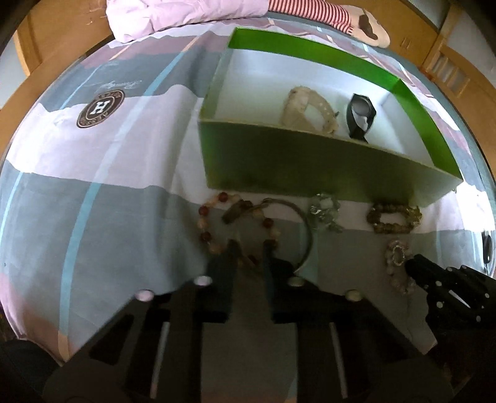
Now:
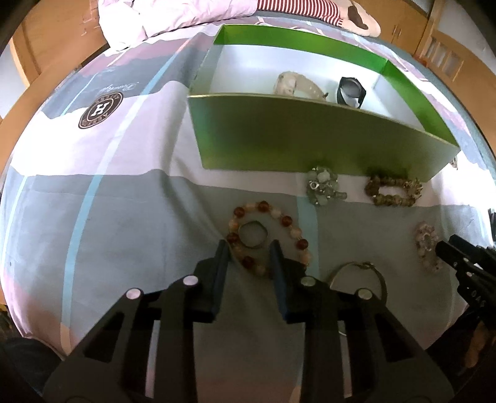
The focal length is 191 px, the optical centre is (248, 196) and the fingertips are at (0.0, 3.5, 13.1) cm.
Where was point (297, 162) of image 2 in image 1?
[301, 186]
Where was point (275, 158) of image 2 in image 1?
[280, 183]
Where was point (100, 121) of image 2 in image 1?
[99, 121]
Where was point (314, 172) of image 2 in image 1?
[317, 198]
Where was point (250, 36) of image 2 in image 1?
[261, 42]
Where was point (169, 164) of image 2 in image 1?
[171, 180]
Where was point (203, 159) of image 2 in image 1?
[207, 179]
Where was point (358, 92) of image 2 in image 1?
[368, 111]
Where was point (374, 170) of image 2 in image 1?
[377, 197]
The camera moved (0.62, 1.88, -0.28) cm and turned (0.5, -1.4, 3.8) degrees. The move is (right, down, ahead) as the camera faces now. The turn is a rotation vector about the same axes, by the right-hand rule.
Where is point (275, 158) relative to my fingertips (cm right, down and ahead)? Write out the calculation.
Match in image 1: (280, 183)
Lens distortion: small
Corrected for the turn = (280, 183) rotated by (-0.5, 1.4, -3.8) degrees = (284, 182)
Disparity in y = 182 − 158 = 24 px
Pixels from centre = 182 − 196 = -14 px
Depth = (focal length × move down − pixels from centre × move ahead) ÷ disparity = (191 × 1.88 − (-14) × (-0.28)) ÷ 24 = (359.08 − 3.92) ÷ 24 = 355.16 ÷ 24 = 14.8 cm
Right of the camera = (x − centre x) × depth ÷ focal length = (275 − 248) × 14.8 ÷ 191 = 2.1 cm
Down from the camera = (y − centre y) × depth ÷ focal length = (158 − 196) × 14.8 ÷ 191 = -2.9 cm
Offset = (right, down, depth) − fingertips = (2.1, -2.9, 14.8) − (0.0, 3.5, 13.1) = (2.1, -6.4, 1.7) cm
Would closing now pinch that exact spot? no
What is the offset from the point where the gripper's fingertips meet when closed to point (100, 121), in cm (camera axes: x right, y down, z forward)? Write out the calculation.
Match in image 1: (99, 121)
Lens distortion: too large to triangulate
Estimated depth ≈ 18.2 cm
Right of the camera ≈ -19.7 cm
Down from the camera ≈ -10.0 cm
Offset = (right, down, depth) − fingertips = (-19.7, -10.0, 18.2) − (0.0, 3.5, 13.1) = (-19.7, -13.5, 5.1) cm
Would closing now pinch that exact spot? no
